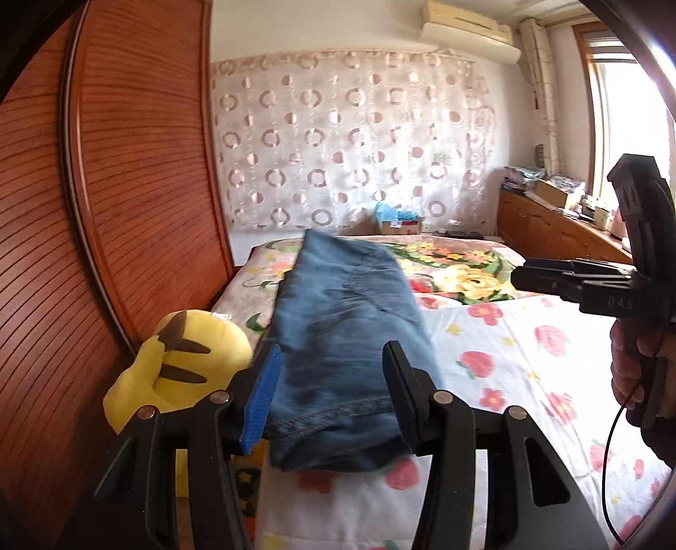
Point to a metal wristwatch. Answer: not in frame
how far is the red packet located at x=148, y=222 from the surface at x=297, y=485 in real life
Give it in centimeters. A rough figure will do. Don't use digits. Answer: no red packet visible
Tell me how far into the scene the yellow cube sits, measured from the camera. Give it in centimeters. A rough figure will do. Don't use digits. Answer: no yellow cube visible
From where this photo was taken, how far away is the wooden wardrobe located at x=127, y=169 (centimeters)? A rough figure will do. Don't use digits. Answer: forty-four centimetres
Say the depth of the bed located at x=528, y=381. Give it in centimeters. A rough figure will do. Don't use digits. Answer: twenty-four centimetres
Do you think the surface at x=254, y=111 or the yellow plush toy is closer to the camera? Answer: the yellow plush toy
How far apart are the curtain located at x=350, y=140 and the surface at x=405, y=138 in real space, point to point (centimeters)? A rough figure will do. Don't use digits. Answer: forty centimetres
